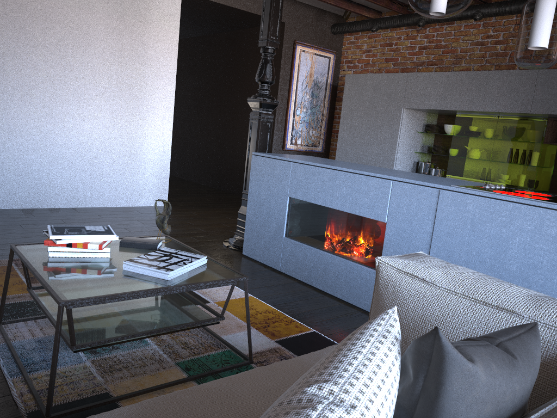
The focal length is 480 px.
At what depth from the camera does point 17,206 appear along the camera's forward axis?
474 cm

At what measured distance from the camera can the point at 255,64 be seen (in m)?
6.83

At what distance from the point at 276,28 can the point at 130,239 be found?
238 centimetres

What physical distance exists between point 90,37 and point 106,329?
3.90m

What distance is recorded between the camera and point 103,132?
512cm

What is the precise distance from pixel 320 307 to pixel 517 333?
2.04 metres

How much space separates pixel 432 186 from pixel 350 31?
4.67 meters

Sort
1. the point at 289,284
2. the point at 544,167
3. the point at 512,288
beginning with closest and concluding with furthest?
1. the point at 512,288
2. the point at 289,284
3. the point at 544,167

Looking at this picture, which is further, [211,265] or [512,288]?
[211,265]

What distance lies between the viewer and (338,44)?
22.9ft

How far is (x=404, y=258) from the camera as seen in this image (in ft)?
5.34

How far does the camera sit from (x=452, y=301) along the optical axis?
1391 millimetres

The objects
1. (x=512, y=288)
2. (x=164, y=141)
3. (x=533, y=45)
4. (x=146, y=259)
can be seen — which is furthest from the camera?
(x=164, y=141)

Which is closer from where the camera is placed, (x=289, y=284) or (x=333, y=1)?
(x=289, y=284)

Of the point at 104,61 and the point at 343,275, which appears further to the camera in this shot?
the point at 104,61

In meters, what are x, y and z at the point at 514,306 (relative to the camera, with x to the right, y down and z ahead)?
(0.63, 0.25, 1.30)

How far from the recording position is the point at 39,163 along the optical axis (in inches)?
188

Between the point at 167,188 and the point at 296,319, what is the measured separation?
3439 mm

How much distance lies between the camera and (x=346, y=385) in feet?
2.10

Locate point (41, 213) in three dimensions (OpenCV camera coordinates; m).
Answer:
(-2.30, 0.01, 4.66)

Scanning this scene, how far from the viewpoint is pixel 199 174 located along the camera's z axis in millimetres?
8103

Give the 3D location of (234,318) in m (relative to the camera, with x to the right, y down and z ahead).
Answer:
(-0.24, 0.57, 2.61)

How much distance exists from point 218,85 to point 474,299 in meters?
6.77
